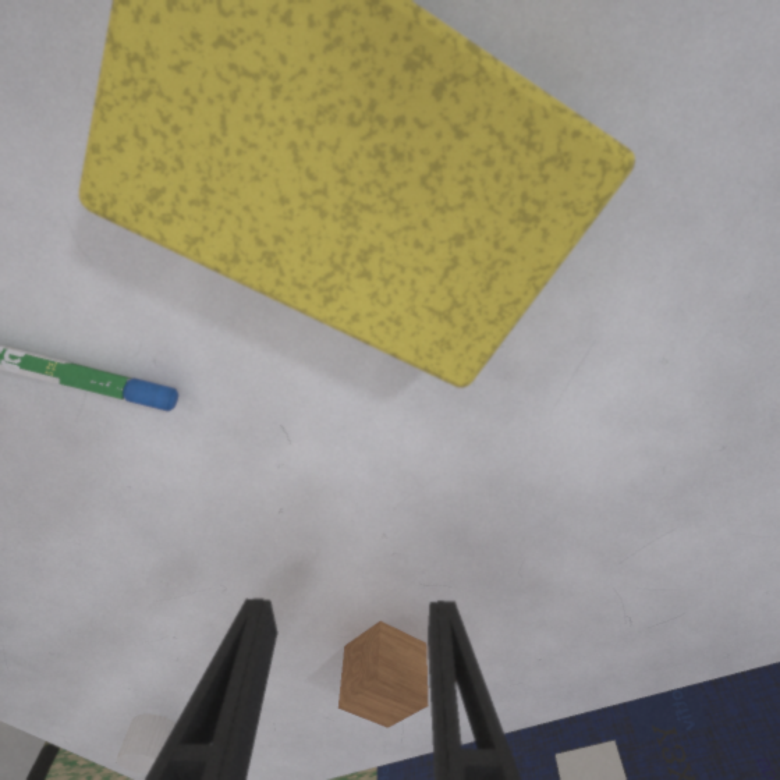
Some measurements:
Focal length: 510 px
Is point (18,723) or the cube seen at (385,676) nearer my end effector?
The cube seen at (385,676)
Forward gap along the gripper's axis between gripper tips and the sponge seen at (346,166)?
0.029 m
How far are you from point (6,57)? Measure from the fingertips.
0.139 m
